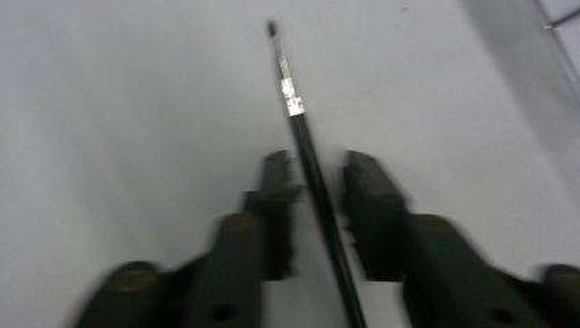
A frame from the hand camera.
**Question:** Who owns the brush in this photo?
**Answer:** I can't tell who owns it from the photo.

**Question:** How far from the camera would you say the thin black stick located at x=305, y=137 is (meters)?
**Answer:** Close to 0.109 m.

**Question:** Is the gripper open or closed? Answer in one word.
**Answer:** Open

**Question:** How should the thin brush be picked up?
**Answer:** Grip it gently by the handle and keep clear of the fine tip so the bristles don't bend.

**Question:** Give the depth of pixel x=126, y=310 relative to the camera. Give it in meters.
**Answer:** 0.054 m from the camera.

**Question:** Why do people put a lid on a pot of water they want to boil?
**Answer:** The lid keeps heat in, so the water boils sooner.

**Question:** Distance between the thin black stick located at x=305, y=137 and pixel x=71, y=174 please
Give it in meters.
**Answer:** Straight line: 0.088 m.

